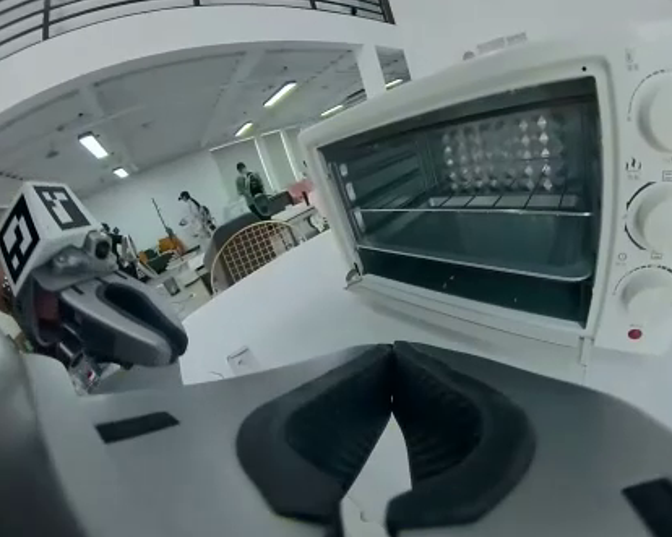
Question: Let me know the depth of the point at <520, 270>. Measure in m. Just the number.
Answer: 0.186

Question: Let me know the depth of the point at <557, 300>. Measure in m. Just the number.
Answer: 0.187

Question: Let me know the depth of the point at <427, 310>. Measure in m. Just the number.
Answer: 0.313

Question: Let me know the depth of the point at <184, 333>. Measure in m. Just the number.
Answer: 0.314

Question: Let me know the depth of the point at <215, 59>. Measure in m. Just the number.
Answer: 2.255

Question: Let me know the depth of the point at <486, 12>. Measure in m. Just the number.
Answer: 1.697

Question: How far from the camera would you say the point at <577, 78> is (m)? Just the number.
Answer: 0.072

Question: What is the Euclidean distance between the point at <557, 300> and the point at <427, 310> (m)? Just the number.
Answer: 0.161

